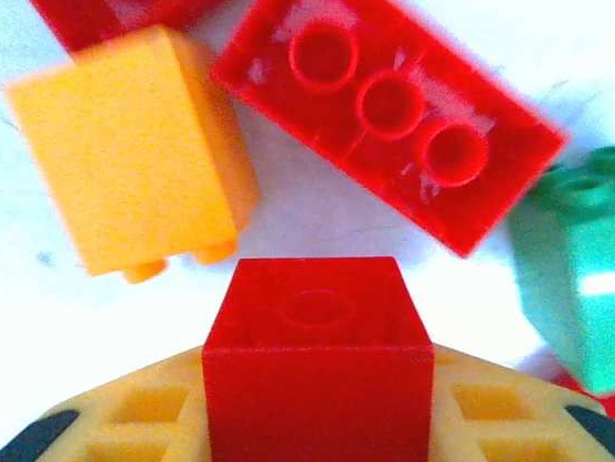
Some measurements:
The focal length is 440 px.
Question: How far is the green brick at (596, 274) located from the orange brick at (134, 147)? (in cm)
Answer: About 8.9 centimeters.

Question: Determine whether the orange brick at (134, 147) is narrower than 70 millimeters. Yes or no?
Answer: Yes.

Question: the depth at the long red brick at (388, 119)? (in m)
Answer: About 0.087 meters.

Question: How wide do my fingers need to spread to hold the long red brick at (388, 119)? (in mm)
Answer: About 31 millimeters.

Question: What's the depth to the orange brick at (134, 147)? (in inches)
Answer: About 3.0 inches.

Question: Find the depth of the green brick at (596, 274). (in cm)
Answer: About 8.2 centimeters.

